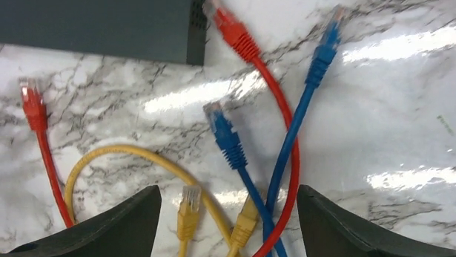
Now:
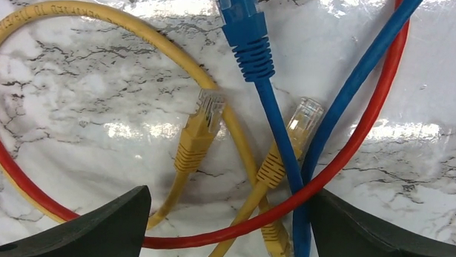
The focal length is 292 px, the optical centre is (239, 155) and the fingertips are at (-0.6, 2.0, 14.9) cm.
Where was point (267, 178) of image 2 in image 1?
[236, 241]
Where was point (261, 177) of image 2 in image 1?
[233, 240]
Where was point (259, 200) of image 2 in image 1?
out of view
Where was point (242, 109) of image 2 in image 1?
[212, 195]
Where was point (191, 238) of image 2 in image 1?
out of view
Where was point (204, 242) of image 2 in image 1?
out of view
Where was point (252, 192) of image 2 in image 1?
[229, 252]
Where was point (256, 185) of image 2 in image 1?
[231, 246]
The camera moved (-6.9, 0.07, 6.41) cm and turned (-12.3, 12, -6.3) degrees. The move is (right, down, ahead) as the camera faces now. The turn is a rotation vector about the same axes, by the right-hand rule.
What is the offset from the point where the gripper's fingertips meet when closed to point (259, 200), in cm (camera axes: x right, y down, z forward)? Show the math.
Same point in image 1: out of view, so can't triangulate
Depth: about 14.6 cm
Right of the camera = (x - centre x) * depth / focal length = (259 - 239) * 14.6 / 292 = 1.0 cm
Down from the camera = (y - centre y) * depth / focal length = (200 - 155) * 14.6 / 292 = 2.2 cm
From the fingertips = (right, down, depth) - fingertips = (1.0, 2.2, 14.6) - (-0.6, 2.0, 14.9) = (1.6, 0.2, -0.3) cm
Would closing now pinch that exact spot? yes
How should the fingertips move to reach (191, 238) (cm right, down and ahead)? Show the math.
Same point in image 1: out of view, so can't triangulate
Depth: about 14.2 cm
Right of the camera = (x - centre x) * depth / focal length = (191 - 239) * 14.2 / 292 = -2.3 cm
Down from the camera = (y - centre y) * depth / focal length = (238 - 155) * 14.2 / 292 = 4.0 cm
From the fingertips = (right, down, depth) - fingertips = (-2.3, 4.0, 14.2) - (-0.6, 2.0, 14.9) = (-1.7, 2.0, -0.7) cm
Would closing now pinch that exact spot? yes
